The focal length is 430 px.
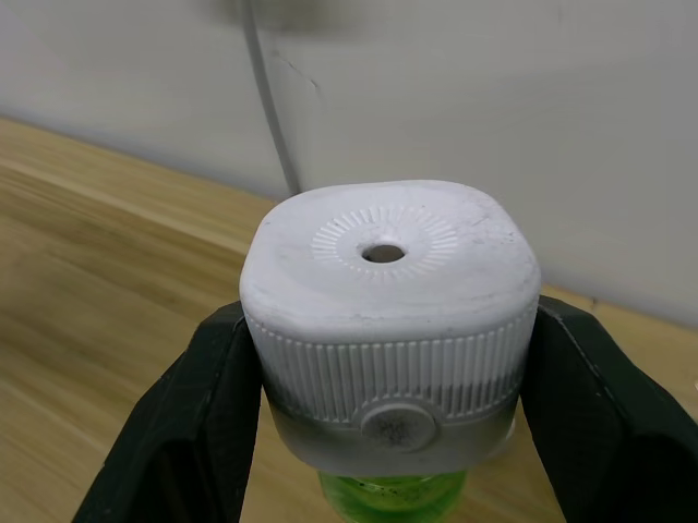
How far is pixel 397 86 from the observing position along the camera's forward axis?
214mm

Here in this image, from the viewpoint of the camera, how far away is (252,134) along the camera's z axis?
0.293m

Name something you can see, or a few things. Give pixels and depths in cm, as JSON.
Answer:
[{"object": "green liquid bottle", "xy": [392, 496], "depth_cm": 9.1}, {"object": "mosquito repellent heater", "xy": [392, 316], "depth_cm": 6.6}]

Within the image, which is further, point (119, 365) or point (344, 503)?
point (119, 365)

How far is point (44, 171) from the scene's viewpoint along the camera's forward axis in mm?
359

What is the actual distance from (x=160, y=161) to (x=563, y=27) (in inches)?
12.78

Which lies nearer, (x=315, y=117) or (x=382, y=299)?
(x=382, y=299)

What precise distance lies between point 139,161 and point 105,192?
0.045 meters

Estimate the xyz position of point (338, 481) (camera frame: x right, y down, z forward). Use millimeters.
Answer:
(-3, 49, 95)

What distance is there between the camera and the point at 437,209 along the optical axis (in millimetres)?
95

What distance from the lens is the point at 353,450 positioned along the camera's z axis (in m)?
0.080

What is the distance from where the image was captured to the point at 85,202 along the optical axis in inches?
12.85

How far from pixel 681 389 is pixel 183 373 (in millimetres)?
239

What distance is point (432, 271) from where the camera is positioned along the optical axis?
76 mm

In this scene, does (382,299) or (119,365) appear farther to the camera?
(119,365)

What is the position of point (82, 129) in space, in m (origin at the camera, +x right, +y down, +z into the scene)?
(-0.255, -0.125, 0.396)

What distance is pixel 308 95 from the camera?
0.245 metres

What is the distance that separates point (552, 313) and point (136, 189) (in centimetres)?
33.5
